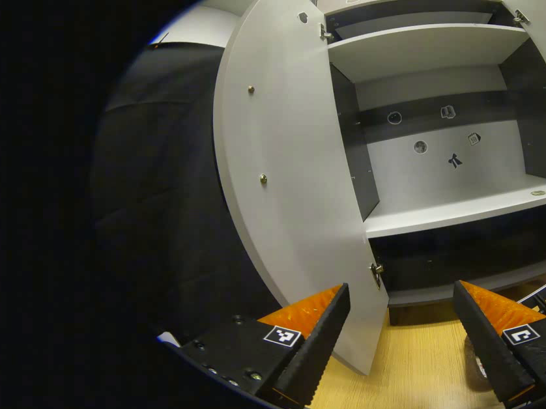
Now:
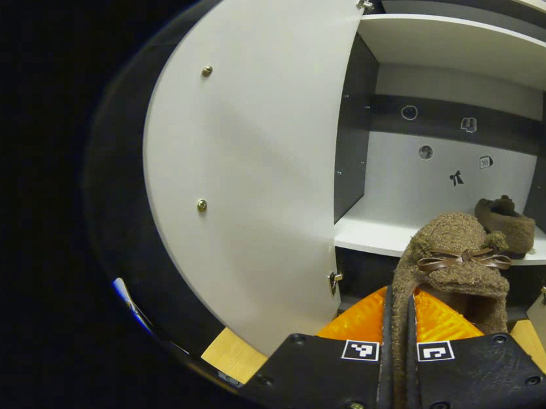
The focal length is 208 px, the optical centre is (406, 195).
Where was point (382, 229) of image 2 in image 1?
[404, 215]
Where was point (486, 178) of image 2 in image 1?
[480, 152]
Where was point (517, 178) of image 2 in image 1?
[507, 143]
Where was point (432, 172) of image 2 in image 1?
[431, 162]
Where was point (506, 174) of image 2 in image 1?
[496, 143]
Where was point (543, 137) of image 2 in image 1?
[513, 102]
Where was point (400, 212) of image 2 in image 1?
[416, 201]
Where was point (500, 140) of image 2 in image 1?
[478, 117]
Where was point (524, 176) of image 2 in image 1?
[512, 140]
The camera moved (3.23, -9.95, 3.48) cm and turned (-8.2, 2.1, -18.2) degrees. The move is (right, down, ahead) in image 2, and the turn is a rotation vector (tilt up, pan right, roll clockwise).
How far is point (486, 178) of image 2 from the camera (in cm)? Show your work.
Same point in image 1: (480, 152)
Lens distortion: too large to triangulate
Depth by eye: about 54.2 cm
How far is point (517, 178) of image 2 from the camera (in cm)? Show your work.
Same point in image 1: (507, 143)
Lens distortion: too large to triangulate
Depth by eye: about 53.7 cm
